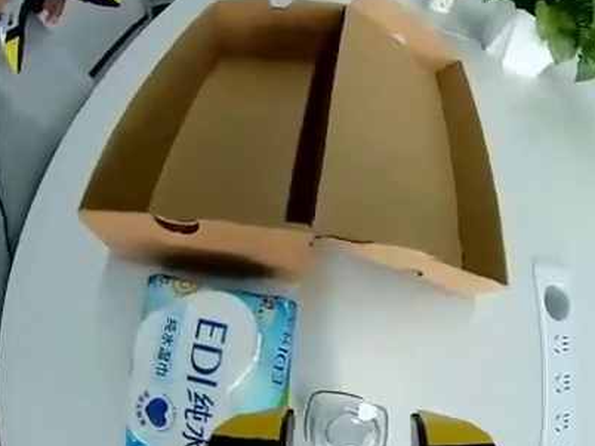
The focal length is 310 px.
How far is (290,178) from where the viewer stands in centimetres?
28.0

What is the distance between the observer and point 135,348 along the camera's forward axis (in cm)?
15.2

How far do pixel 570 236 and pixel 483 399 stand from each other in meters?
0.237

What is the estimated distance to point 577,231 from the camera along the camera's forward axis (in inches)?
10.88

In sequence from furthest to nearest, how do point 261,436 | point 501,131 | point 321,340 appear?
point 501,131 → point 321,340 → point 261,436

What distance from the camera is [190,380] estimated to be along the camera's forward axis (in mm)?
145

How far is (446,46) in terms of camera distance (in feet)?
1.041

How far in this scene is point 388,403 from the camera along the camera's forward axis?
0.198 metres

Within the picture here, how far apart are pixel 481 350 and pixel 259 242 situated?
204 mm

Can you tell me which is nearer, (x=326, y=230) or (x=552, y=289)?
(x=326, y=230)

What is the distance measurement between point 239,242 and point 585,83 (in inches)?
35.46

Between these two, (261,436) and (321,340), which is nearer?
(261,436)

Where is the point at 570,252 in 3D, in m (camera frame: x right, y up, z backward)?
(0.315, -0.023, -0.262)

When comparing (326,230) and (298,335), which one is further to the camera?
(298,335)

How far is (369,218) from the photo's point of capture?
18.5cm

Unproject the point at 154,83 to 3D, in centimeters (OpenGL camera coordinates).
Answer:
(-12.6, 12.2, -23.2)

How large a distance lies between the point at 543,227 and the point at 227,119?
1.209 ft

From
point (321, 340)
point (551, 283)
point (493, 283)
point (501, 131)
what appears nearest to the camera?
point (493, 283)

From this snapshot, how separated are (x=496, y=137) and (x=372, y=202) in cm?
26.7

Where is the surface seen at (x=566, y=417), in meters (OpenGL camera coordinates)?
(0.261, -0.187, -0.177)

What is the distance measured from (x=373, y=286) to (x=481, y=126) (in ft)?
0.654

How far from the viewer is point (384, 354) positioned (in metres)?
0.215

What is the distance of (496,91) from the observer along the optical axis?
1.256ft
